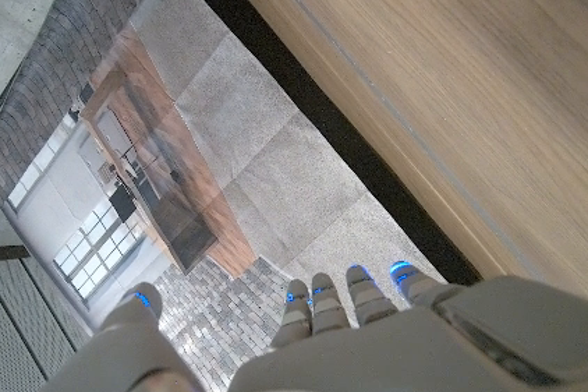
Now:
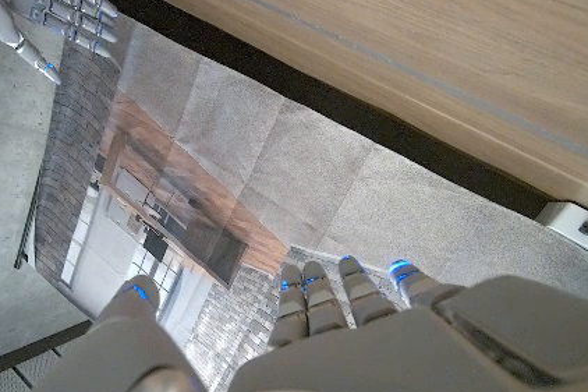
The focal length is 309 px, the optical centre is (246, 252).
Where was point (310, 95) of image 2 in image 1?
[323, 118]
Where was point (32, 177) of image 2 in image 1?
[5, 76]
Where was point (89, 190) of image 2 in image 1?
[67, 118]
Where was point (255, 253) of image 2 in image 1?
[223, 250]
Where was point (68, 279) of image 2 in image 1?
[17, 202]
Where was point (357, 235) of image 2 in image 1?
[324, 269]
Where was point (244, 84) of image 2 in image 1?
[263, 78]
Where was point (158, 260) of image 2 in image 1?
[121, 219]
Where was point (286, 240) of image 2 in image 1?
[256, 249]
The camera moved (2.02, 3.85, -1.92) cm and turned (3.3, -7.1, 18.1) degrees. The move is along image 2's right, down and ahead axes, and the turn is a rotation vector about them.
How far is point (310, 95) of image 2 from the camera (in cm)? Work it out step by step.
Match in image 1: (323, 118)
Lens distortion: small, but non-square pixels can throw off triangulation
Depth ≈ 68.3 cm
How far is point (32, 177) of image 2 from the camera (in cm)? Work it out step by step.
Match in image 1: (5, 76)
Lens distortion: small, but non-square pixels can throw off triangulation
Depth ≈ 115.1 cm
